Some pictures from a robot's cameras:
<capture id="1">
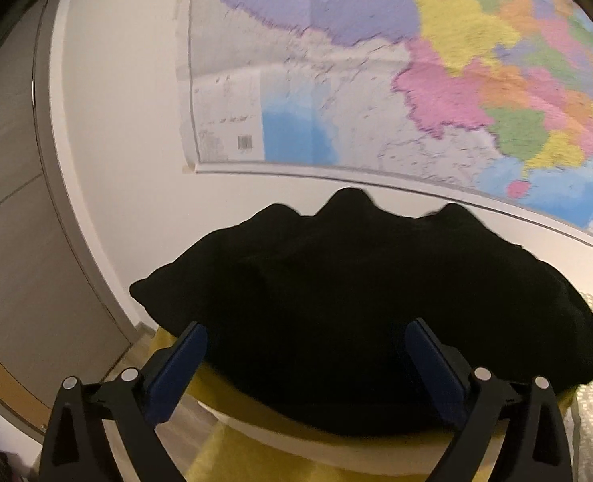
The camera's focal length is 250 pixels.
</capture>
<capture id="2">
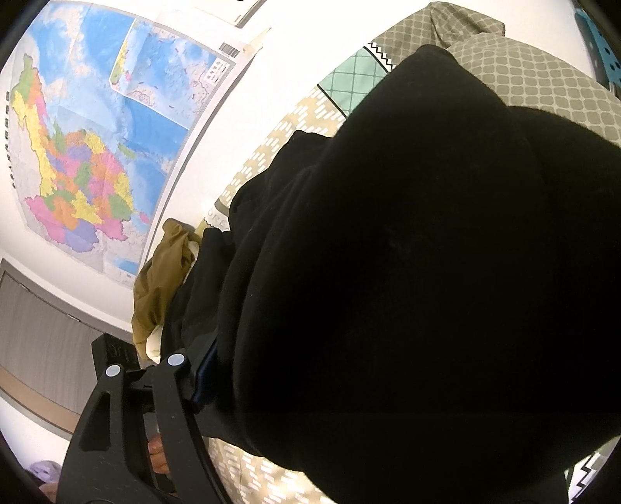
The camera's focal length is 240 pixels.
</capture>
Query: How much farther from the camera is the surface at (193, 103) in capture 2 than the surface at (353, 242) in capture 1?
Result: 5.5cm
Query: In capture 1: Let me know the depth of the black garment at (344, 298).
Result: ~15.3cm
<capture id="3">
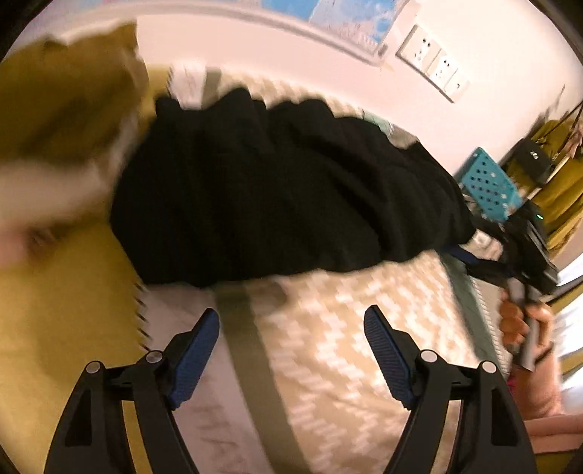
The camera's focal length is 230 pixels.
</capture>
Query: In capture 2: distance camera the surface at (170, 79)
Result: ~21.9cm
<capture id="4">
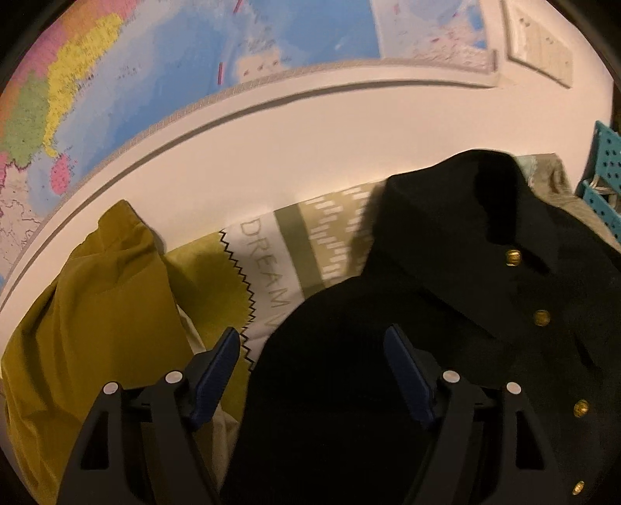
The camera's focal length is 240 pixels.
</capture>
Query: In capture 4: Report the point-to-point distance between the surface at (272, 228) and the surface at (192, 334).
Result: ~10.6cm
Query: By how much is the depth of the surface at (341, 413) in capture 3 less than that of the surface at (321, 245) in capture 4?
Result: 9.0cm
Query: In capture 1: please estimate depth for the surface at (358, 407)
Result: ~10.4cm
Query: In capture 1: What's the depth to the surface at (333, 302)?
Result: ~15.2cm
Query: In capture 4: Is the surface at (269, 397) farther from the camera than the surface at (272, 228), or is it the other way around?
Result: the surface at (272, 228)
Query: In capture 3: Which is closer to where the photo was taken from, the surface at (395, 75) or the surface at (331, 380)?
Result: the surface at (331, 380)
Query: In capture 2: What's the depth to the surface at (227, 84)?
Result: ~23.8cm
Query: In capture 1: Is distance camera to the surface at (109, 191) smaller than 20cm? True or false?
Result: false
